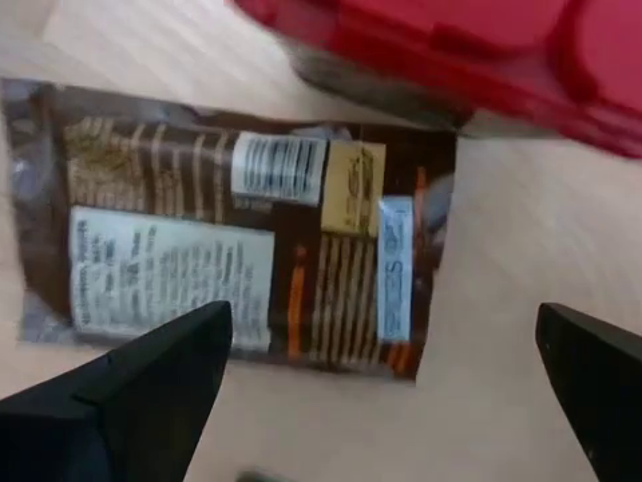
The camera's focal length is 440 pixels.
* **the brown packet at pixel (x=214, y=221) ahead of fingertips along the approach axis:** 2.4 cm.
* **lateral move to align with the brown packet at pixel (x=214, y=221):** Left: 4.8 cm.
